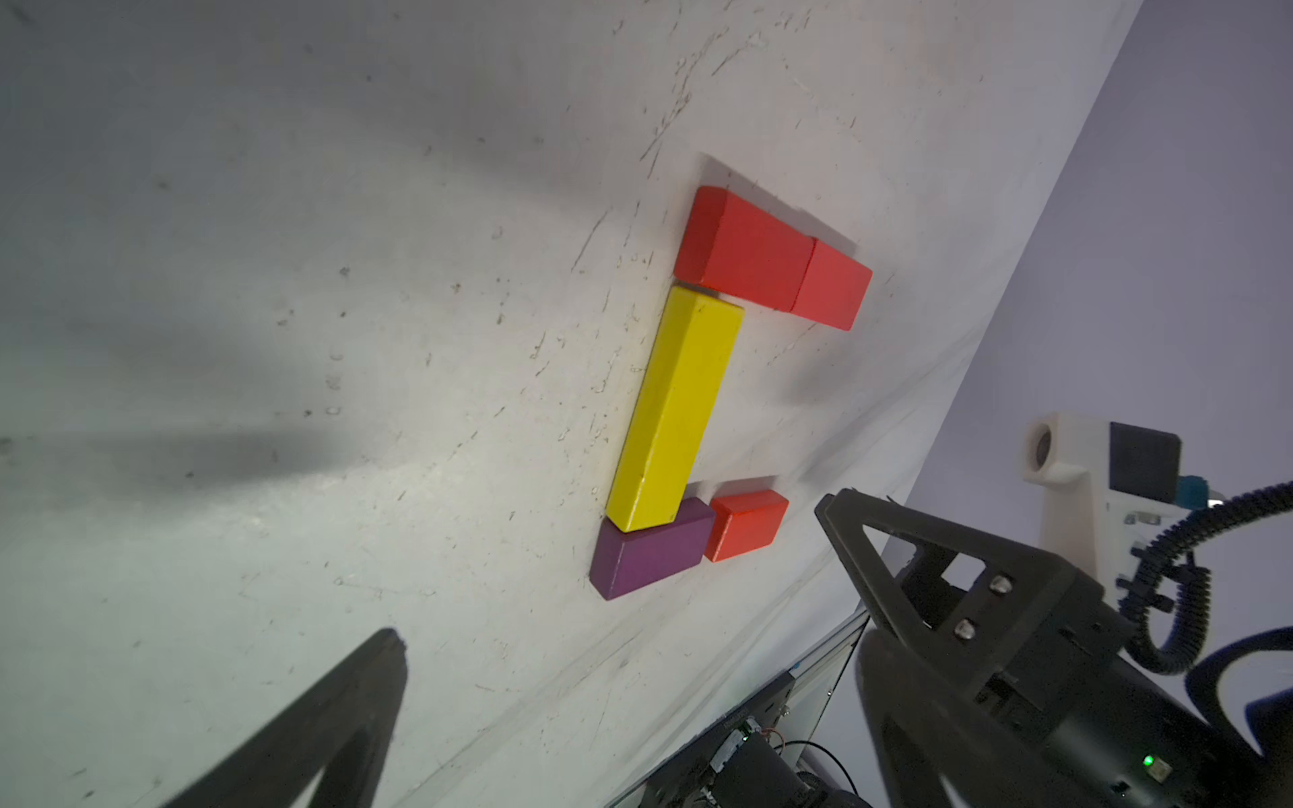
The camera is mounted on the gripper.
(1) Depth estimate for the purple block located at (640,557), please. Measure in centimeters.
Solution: 18.9 cm.
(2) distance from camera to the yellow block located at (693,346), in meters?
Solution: 0.160 m.
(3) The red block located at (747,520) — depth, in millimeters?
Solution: 239 mm.
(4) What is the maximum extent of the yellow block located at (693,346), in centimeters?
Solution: 8.8 cm.
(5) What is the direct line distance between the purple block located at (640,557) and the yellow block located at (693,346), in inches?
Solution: 3.4 in.
